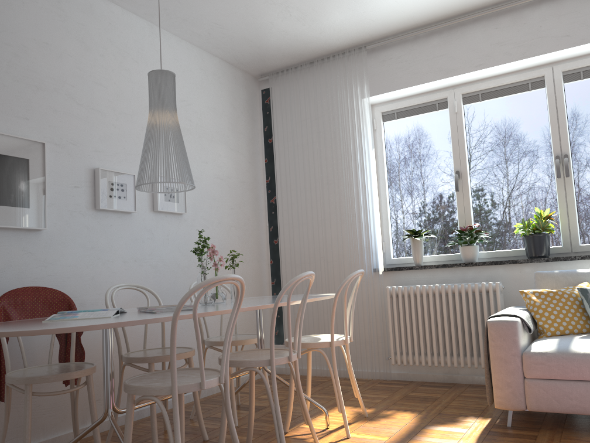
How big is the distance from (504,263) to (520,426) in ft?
4.49

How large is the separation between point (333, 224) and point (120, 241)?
189 centimetres

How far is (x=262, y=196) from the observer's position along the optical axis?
510 cm

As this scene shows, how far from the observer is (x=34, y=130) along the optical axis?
308 centimetres

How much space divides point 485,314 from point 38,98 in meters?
3.32

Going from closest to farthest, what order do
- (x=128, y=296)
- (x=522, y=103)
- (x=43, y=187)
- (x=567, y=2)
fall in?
(x=43, y=187) < (x=128, y=296) < (x=567, y=2) < (x=522, y=103)

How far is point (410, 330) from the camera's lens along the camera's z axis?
4.10 metres

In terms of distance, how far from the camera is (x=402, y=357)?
13.5 feet

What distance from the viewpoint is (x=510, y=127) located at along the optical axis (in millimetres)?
4234

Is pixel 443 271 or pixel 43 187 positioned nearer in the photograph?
pixel 43 187

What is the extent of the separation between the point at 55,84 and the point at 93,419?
2.03 m

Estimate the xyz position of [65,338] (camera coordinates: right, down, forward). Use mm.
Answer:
(-1256, 643, 2828)

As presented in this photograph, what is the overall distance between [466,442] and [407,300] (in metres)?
1.53

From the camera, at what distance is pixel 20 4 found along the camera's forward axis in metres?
3.09

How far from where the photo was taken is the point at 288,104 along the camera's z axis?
4.96 m

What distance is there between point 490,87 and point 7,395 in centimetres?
401

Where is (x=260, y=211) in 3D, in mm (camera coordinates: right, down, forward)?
(-338, -99, 5035)

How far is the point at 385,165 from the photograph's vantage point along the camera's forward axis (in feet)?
15.5

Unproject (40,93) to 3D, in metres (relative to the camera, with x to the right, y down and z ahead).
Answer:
(-1.54, -0.77, 3.14)

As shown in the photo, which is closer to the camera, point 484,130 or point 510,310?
point 510,310

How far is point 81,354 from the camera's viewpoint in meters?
2.85

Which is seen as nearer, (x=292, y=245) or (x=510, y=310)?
(x=510, y=310)

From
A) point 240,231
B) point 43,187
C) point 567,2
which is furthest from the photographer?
point 240,231
